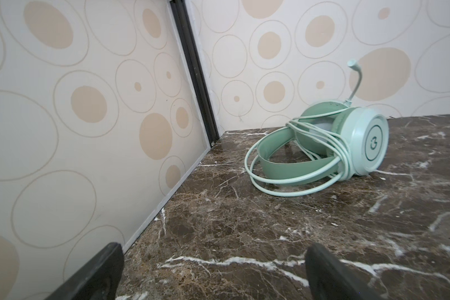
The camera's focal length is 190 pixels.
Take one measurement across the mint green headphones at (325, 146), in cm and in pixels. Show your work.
True size ≈ 13.7 cm
Opposite edges: (299, 116), (351, 176)
Size in the image = √((351 - 299)² + (176 - 116)²) = 79 px
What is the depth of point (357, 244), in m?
0.217
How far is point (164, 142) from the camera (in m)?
0.472
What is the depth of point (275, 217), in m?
0.280
